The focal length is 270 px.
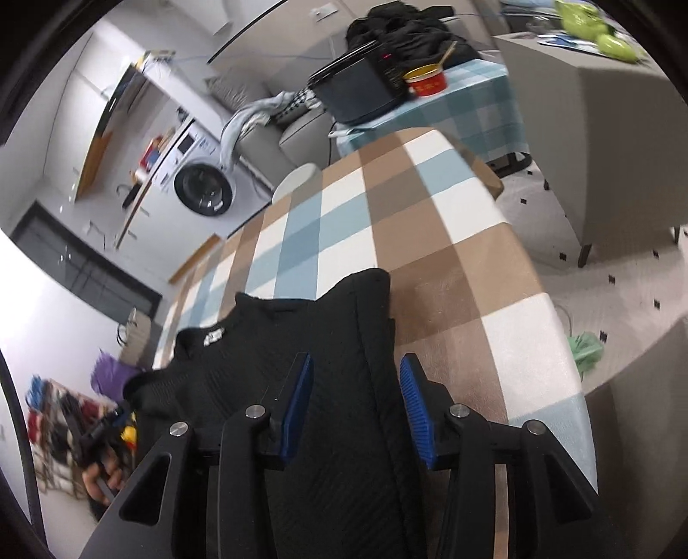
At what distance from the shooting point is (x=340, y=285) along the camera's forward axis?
214mm

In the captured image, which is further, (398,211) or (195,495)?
(398,211)

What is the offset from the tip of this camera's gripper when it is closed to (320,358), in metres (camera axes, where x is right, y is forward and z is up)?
(-0.026, 0.057, -0.010)

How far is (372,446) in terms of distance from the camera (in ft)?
0.434

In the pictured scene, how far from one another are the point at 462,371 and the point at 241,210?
6.836 ft

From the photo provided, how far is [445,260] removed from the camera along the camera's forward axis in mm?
191

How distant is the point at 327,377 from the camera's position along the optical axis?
172 mm

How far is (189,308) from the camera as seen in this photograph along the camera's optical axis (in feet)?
1.561

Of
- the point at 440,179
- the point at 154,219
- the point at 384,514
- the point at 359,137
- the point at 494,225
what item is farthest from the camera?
the point at 154,219

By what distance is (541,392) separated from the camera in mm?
108

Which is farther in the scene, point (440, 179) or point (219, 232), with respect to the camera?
point (219, 232)

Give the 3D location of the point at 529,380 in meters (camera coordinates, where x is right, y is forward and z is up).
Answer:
(0.095, 0.115, -0.047)

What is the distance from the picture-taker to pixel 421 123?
62.7cm

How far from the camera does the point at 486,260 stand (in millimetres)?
170

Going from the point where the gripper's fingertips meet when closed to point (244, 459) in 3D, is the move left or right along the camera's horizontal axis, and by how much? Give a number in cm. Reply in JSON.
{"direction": "left", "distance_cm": 3.0}

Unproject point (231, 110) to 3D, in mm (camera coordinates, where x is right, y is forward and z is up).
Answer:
(-892, 1428, 1339)

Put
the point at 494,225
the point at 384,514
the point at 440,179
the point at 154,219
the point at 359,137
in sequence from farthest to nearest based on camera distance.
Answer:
the point at 154,219 → the point at 359,137 → the point at 440,179 → the point at 494,225 → the point at 384,514

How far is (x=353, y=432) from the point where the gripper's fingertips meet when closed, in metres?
0.047

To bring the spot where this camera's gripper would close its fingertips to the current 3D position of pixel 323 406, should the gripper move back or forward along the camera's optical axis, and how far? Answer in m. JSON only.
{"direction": "forward", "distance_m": 0.031}

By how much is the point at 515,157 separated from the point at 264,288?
3.043ft

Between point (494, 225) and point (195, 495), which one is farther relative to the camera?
point (494, 225)

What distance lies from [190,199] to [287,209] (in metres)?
1.840

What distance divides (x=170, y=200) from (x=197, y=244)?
55.5 cm

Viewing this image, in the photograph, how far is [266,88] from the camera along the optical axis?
1574mm

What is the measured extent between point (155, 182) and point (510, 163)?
2.342 metres

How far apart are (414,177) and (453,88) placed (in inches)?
22.84

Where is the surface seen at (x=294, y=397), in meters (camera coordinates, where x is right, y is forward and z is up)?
(-0.021, 0.084, -0.035)
